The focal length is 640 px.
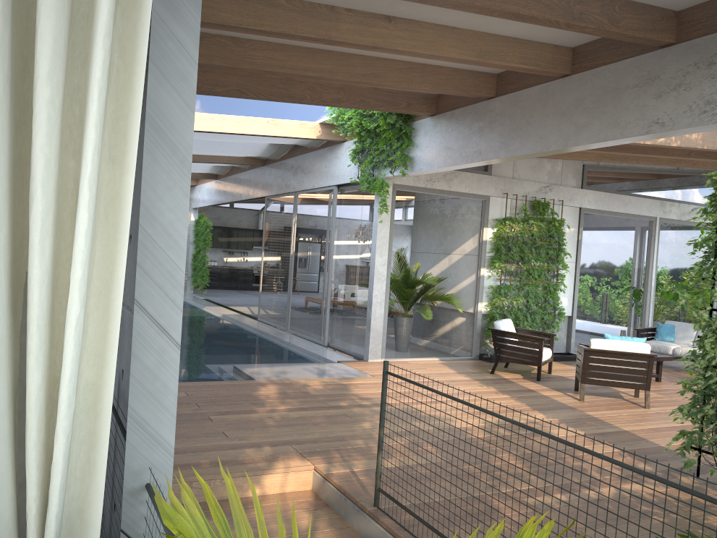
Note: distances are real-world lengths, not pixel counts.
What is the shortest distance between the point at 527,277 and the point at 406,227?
2.36 meters

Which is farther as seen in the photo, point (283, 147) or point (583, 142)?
point (283, 147)

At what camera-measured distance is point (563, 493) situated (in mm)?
4456

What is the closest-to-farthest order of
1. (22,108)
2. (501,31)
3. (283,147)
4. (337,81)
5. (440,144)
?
(22,108), (501,31), (337,81), (440,144), (283,147)

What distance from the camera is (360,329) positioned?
32.6 ft

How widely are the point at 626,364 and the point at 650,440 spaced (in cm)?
157

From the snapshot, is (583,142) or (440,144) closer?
(583,142)

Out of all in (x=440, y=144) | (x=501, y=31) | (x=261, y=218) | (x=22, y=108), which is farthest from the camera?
(x=261, y=218)

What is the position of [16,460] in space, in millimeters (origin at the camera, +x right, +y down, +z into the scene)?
(-901, 504, 1685)

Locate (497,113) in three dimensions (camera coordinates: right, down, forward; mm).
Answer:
(1529, -1709, 7072)

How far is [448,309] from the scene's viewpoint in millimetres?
10123

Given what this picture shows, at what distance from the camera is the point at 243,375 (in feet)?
26.5

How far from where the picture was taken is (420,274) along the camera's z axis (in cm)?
986

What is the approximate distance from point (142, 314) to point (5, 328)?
0.36m

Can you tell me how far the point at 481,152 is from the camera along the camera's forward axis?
287 inches

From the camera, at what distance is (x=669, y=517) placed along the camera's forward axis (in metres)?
4.15

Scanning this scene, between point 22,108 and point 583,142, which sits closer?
point 22,108

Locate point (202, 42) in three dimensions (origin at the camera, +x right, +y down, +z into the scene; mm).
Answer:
(-1379, -2009, 5679)

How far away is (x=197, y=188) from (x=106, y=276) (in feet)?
62.6

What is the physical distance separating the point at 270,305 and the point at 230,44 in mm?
8210

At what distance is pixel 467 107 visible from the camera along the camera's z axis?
7.58 metres

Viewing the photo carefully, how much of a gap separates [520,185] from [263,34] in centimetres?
666

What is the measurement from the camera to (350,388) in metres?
7.46
